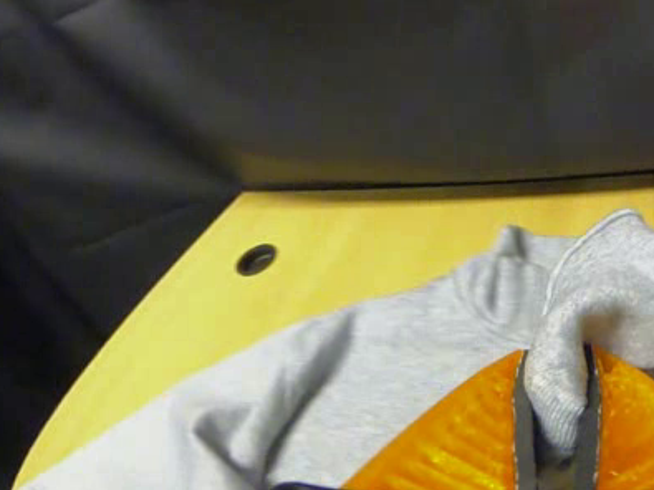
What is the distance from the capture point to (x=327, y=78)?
0.473m

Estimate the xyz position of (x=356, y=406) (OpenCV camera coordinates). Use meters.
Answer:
(0.011, 0.127, 0.360)

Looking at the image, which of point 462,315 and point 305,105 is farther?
point 305,105

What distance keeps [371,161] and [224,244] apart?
0.765 ft

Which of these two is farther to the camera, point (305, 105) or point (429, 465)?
point (305, 105)

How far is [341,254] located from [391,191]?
0.105m

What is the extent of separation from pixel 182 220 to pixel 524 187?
461 mm

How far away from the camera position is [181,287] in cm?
61.9

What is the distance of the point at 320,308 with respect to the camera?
489 mm

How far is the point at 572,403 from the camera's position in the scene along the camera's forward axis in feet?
0.351

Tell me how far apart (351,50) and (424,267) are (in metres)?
0.225

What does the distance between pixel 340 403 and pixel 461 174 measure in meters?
0.266

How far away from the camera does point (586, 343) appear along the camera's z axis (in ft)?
0.432

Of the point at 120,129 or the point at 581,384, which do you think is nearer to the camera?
the point at 581,384

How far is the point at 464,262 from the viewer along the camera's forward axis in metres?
0.418

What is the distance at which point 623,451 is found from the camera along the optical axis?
0.087 m

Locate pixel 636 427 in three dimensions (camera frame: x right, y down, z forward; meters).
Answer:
(0.058, 0.047, 0.093)

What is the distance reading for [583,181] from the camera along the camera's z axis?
45.0 cm

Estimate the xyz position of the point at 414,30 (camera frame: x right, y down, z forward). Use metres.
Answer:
(0.063, -0.196, 0.396)

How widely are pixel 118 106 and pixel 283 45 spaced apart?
10.45 inches

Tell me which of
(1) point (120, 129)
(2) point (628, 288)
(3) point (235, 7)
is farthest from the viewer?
(1) point (120, 129)

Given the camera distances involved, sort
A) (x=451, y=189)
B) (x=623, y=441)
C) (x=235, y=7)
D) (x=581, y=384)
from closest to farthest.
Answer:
(x=623, y=441) < (x=581, y=384) < (x=235, y=7) < (x=451, y=189)

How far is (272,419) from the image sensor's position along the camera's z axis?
0.363 metres
